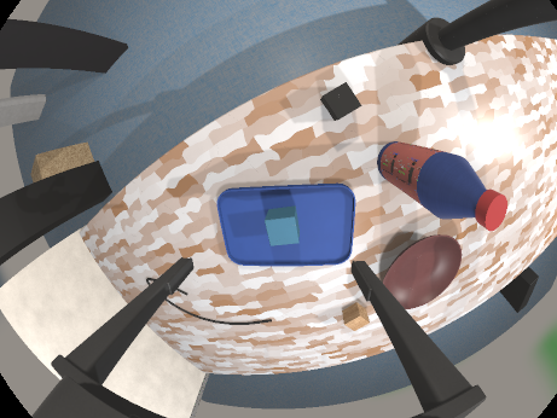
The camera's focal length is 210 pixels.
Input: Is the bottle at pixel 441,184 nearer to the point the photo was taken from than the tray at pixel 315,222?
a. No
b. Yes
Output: b
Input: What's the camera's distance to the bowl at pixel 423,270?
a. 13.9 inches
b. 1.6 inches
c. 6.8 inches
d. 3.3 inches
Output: a
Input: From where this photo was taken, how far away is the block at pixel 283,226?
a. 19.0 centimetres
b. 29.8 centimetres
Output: b
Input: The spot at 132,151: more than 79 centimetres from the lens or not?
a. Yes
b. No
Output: a
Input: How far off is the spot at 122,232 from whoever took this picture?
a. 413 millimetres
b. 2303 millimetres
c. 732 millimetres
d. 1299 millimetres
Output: a
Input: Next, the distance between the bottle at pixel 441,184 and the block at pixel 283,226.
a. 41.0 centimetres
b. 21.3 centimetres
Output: b
